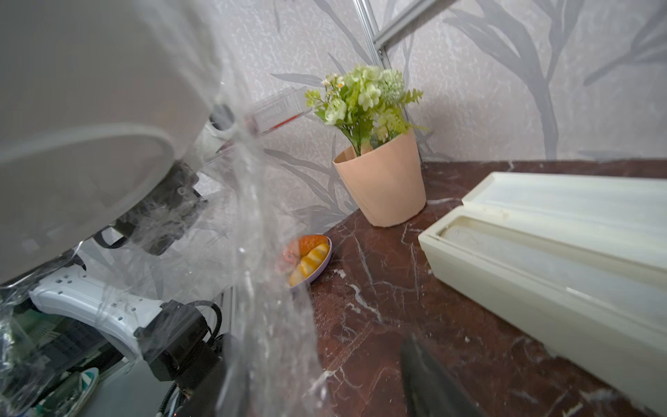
[request] Looking at the picture, is the flower pot located at x=380, y=176 down or up from the purple plate located at x=313, y=275? Just say which. Answer in JSON.
[reply] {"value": "up"}
[request] Looking at this image, is the flower pot located at x=380, y=176 narrow enough for a gripper whose fingers open to 40 cm? Answer in JSON.
[reply] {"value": true}
